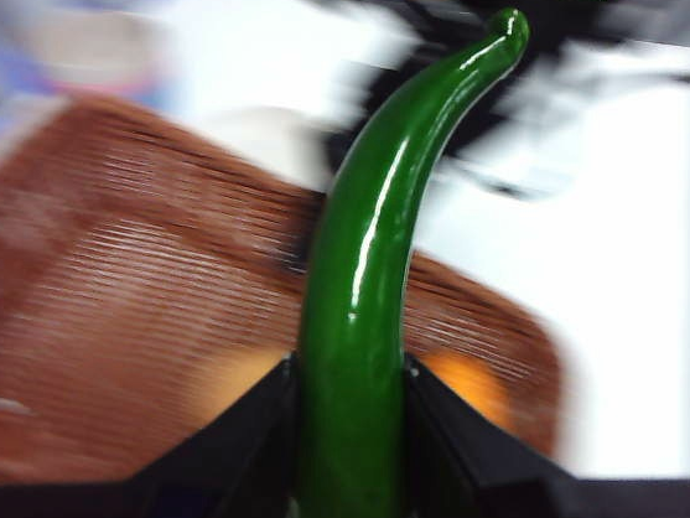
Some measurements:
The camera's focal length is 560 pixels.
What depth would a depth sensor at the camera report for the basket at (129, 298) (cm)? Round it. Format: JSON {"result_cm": 38}
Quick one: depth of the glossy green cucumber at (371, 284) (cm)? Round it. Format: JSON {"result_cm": 11}
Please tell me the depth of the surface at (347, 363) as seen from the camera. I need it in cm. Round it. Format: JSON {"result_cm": 11}
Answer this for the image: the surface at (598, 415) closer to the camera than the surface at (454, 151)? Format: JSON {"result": false}
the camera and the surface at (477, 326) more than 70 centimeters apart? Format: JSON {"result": false}
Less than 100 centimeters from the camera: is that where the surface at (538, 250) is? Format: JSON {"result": true}
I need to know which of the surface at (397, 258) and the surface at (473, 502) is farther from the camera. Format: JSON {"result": "surface at (397, 258)"}
